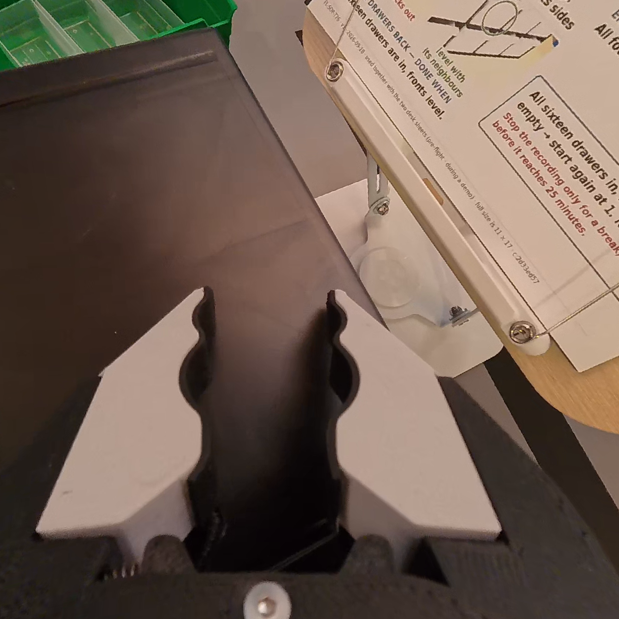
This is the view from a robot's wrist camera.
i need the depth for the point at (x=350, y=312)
11.9 cm.
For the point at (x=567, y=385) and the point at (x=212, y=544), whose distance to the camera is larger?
The point at (x=567, y=385).
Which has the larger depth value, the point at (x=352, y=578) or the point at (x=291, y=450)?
The point at (x=291, y=450).
